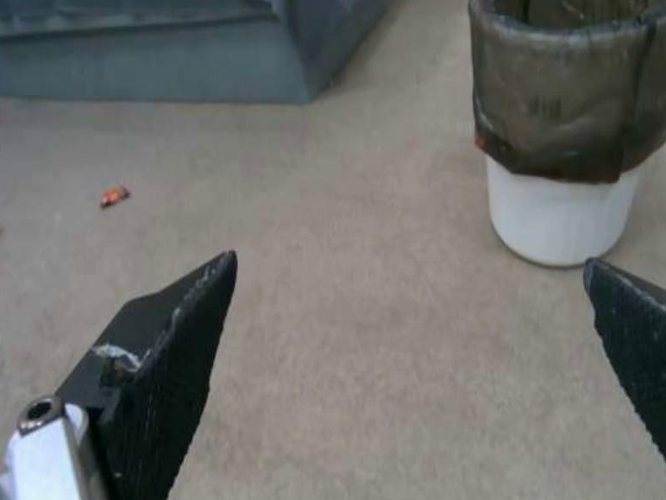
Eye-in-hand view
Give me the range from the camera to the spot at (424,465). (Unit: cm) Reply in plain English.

The range from the camera to the spot at (424,465) is 44.2 centimeters.

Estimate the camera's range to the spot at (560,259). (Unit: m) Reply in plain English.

The distance between the lens and the spot at (560,259) is 0.556 meters.

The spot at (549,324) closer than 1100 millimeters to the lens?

yes

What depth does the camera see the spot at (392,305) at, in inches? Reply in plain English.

The spot at (392,305) lies at roughly 23.7 inches from the camera.

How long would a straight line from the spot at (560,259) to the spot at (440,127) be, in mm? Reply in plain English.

The Euclidean distance from the spot at (560,259) to the spot at (440,127) measures 391 millimeters.

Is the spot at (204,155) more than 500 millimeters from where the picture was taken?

yes

